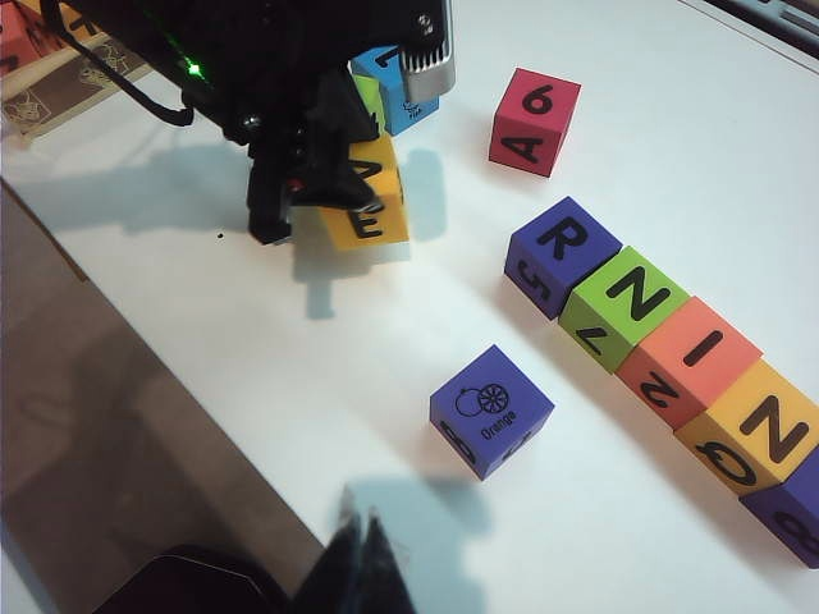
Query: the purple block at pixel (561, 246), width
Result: 6.8 centimeters.
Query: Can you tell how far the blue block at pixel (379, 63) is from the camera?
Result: 45.1 centimeters.
